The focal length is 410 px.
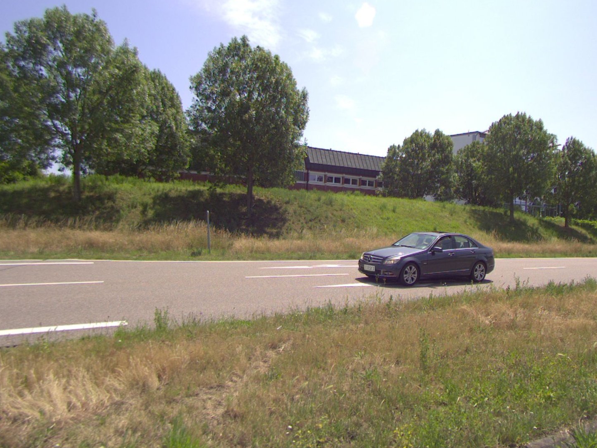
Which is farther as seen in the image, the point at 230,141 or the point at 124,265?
the point at 230,141

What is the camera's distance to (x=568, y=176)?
42145 mm

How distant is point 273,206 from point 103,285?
67.7 ft

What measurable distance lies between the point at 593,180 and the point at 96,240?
48356 millimetres

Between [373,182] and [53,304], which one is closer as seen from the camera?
[53,304]

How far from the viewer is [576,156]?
43.3 meters

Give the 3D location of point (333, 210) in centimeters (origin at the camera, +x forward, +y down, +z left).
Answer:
(3090, -99, -266)

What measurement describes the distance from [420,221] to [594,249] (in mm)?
11930

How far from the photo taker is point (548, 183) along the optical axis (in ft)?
149

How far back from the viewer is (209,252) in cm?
1581

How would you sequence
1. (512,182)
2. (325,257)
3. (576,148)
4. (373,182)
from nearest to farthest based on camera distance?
(325,257)
(512,182)
(576,148)
(373,182)

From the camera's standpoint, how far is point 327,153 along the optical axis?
2009 inches

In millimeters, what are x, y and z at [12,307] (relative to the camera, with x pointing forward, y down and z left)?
(6646, 1263, 4475)

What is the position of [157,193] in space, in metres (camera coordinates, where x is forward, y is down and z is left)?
(26.76, -1.87, 8.96)

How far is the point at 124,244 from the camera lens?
16.0 meters

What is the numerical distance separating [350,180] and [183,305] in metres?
46.3

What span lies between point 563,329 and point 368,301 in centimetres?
275

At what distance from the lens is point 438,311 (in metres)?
6.15

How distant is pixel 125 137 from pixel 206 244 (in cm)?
836

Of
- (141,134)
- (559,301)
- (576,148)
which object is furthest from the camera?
(576,148)

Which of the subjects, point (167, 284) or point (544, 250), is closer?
point (167, 284)

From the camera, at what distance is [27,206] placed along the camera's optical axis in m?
21.9

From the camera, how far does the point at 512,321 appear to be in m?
5.48
